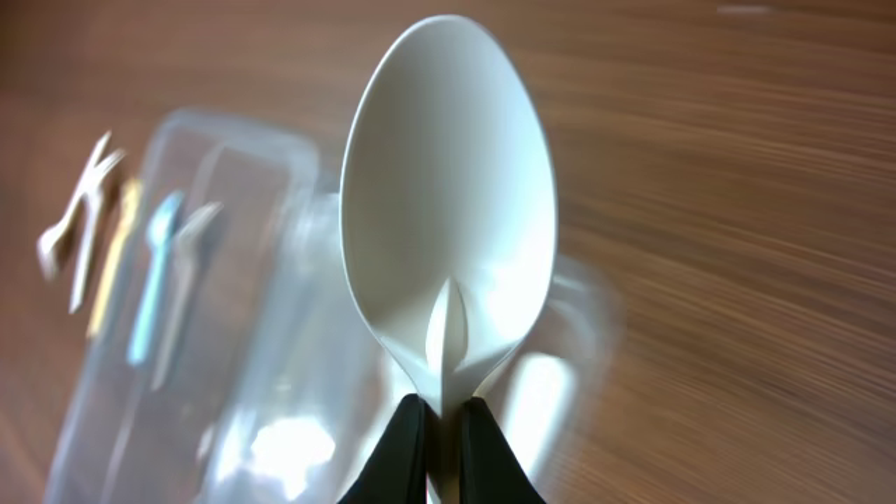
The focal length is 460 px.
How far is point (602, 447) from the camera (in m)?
0.226
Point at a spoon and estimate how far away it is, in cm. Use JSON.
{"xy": [163, 221], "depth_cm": 40.5}
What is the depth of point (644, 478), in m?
0.216
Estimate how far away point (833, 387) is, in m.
0.189
